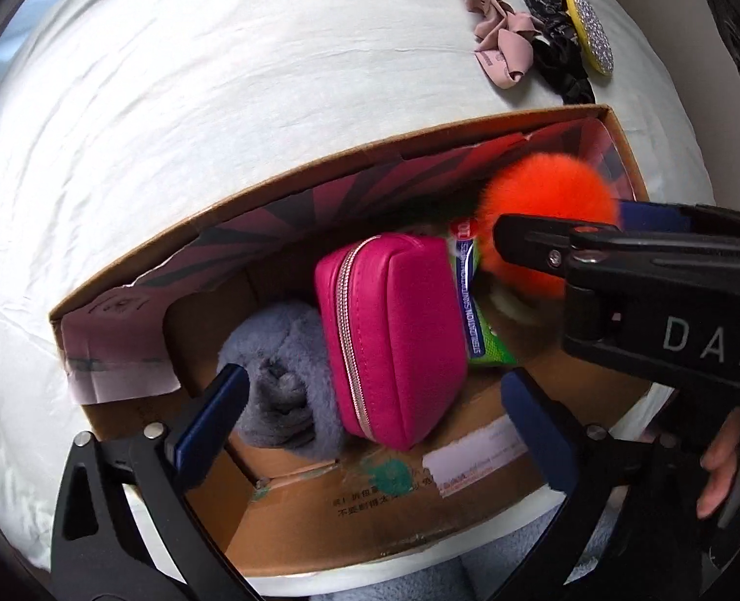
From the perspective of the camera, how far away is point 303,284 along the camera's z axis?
0.612ft

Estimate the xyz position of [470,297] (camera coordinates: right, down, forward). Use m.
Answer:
(0.055, -0.001, 0.160)

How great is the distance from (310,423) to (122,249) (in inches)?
6.29

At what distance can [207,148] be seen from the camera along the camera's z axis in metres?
0.142

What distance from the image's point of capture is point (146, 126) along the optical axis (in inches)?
5.25

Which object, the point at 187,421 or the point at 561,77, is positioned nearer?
the point at 187,421

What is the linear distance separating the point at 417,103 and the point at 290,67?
0.084 m

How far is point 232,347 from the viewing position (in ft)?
0.514

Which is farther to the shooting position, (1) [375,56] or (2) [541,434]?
(1) [375,56]

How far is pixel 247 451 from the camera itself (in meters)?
0.205

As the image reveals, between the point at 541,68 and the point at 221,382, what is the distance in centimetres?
28.7

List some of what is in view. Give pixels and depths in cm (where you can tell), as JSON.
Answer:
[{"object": "pompom", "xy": [547, 212]}, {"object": "box", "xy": [328, 514]}, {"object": "grey plush", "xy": [279, 373], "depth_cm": 15.4}, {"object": "green packet", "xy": [481, 319], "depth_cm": 16.5}, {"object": "pouch", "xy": [393, 337]}, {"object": "bed", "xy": [181, 129], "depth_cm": 13.8}]

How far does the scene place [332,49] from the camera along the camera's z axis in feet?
0.466

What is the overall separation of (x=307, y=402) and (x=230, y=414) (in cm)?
6.9

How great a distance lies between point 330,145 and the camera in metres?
0.150

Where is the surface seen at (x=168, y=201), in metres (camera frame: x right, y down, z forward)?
(-0.120, -0.057, 0.142)

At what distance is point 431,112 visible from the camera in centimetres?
15.3
